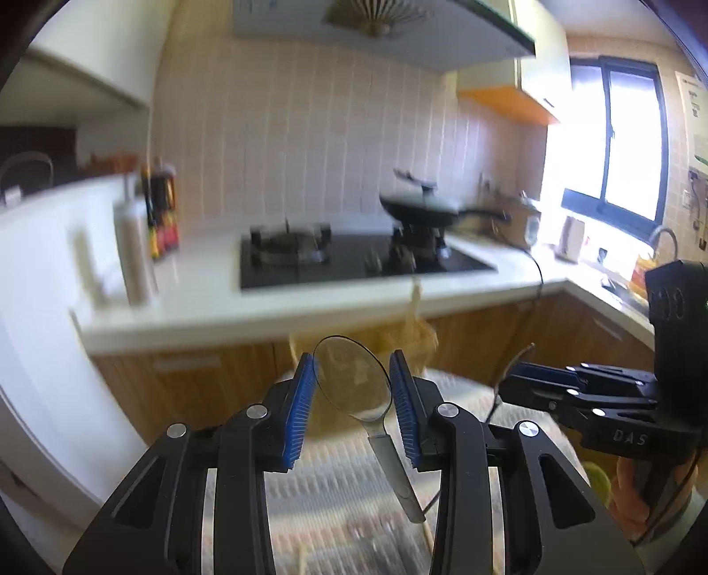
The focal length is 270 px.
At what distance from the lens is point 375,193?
41.29 inches

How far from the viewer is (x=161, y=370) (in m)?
0.411

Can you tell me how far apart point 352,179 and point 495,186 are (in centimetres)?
83.7

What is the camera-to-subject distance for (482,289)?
2.054 feet

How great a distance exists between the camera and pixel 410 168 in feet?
3.449

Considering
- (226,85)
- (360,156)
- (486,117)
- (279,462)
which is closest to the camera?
(279,462)

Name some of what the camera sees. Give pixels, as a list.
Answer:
- clear plastic spoon (354,383)

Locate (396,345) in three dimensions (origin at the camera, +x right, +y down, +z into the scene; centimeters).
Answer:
(6.1, 7.6, 38.8)

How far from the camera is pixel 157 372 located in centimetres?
41.0

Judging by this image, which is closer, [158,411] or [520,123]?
[158,411]

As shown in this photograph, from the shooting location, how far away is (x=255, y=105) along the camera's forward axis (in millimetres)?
729

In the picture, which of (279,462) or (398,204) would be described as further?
(398,204)

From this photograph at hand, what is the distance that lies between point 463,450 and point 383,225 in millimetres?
1106

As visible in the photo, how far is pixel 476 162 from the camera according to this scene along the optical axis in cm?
114.9

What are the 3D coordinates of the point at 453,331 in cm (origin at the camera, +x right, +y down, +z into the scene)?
(26.3, 10.2, 68.2)

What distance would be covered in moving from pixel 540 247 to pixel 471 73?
98.1 cm

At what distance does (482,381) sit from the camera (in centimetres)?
90.5

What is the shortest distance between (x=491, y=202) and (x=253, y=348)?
1.280 metres
